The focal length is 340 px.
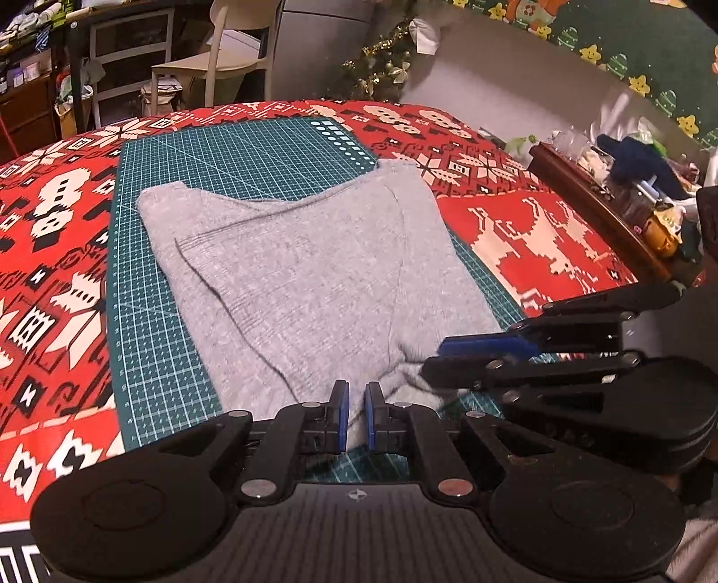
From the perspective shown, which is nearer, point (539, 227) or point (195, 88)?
point (539, 227)

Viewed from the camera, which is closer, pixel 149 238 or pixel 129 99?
pixel 149 238

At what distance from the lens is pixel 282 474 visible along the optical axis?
0.064 m

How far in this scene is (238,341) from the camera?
17.1cm

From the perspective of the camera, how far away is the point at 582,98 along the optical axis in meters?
0.765

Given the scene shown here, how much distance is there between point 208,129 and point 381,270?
0.322m

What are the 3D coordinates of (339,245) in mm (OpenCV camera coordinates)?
(-13, -46, 230)

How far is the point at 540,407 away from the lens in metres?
0.104

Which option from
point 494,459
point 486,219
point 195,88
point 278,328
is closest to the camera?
point 494,459

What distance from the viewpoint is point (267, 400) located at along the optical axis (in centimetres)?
15.7

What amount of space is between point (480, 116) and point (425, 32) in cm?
47.8

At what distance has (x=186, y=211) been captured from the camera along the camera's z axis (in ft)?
0.704

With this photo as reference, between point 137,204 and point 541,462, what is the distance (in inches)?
11.53

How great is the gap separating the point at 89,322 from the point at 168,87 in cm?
170.4

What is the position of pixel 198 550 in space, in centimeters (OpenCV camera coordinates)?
(-2.5, 3.8, 3.8)

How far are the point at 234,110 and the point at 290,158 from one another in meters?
0.195

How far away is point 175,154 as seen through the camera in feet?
0.994

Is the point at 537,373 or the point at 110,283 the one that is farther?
the point at 110,283

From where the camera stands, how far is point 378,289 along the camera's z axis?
20.9cm

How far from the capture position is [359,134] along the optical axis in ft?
1.382

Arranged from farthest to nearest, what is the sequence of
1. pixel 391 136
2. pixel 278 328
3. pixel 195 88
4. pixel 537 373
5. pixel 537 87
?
pixel 195 88, pixel 537 87, pixel 391 136, pixel 278 328, pixel 537 373

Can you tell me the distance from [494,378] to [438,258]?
0.428ft

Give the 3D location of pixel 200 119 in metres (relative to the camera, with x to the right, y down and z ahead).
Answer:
(-0.223, -0.273, 0.377)
